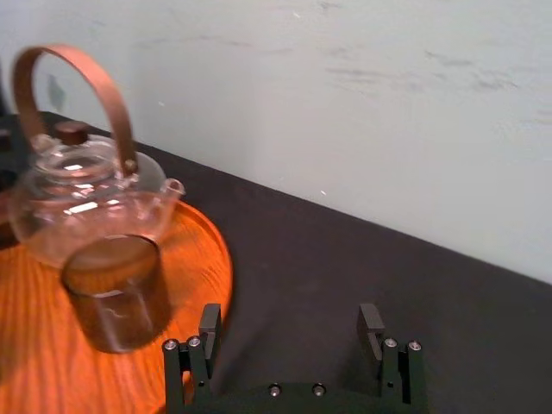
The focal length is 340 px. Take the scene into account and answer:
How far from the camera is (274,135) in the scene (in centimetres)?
44.9

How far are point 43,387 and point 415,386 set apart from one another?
234 millimetres

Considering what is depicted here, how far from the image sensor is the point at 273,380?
0.24 metres

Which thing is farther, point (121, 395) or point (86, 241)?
point (86, 241)

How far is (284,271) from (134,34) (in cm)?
43.2

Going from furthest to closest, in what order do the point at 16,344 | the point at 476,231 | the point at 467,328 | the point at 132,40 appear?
the point at 132,40 → the point at 476,231 → the point at 467,328 → the point at 16,344

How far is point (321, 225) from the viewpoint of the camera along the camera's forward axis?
0.41m

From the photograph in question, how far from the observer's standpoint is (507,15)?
0.28 metres

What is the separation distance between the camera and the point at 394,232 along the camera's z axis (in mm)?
402

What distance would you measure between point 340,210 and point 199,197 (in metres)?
0.19

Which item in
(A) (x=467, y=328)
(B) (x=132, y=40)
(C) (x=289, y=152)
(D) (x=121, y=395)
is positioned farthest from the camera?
(B) (x=132, y=40)

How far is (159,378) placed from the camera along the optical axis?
232mm

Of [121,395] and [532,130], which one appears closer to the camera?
[121,395]

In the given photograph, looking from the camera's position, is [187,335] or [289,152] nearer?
[187,335]

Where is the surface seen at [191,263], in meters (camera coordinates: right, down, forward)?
(-0.085, 0.050, 0.334)

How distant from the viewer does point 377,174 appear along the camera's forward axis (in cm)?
39.6

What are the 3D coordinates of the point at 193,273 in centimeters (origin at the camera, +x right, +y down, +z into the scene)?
(-8.0, 5.8, 32.1)

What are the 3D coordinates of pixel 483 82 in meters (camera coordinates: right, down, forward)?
(0.186, -0.117, 0.304)

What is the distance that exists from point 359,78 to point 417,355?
297 mm

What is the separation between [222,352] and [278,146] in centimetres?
27.9

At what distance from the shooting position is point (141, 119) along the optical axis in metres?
0.59

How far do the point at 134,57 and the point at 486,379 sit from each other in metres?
0.60

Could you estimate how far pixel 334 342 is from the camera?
0.27 meters
